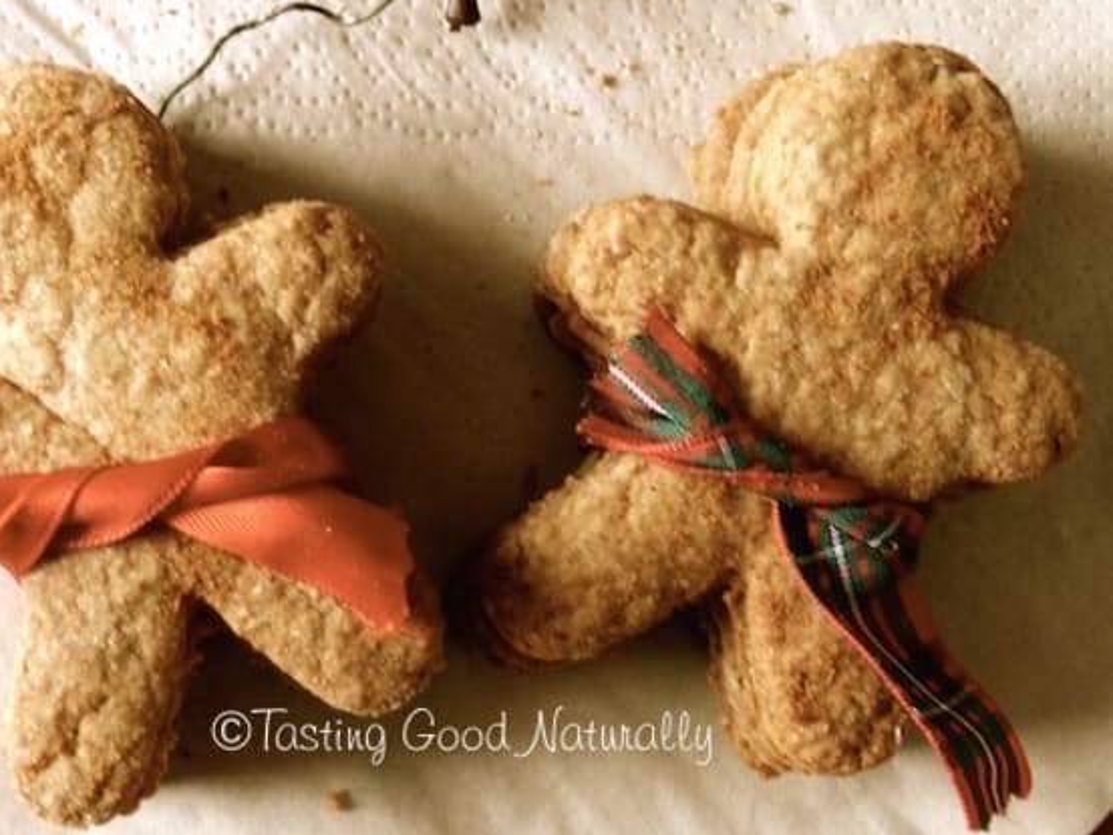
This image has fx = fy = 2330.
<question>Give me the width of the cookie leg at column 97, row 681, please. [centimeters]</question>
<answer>I'd estimate 1.8 cm.</answer>
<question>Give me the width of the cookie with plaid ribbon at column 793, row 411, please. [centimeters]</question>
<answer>I'd estimate 5.8 cm.</answer>
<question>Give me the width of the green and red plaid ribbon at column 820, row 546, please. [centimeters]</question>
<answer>I'd estimate 1.2 cm.</answer>
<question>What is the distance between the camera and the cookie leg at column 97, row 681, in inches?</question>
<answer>The depth is 10.0 in.</answer>
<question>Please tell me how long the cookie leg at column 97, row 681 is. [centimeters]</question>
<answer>I'd say 3.2 cm.</answer>
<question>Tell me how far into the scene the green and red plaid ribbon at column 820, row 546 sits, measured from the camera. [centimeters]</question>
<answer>26.3 cm or so.</answer>
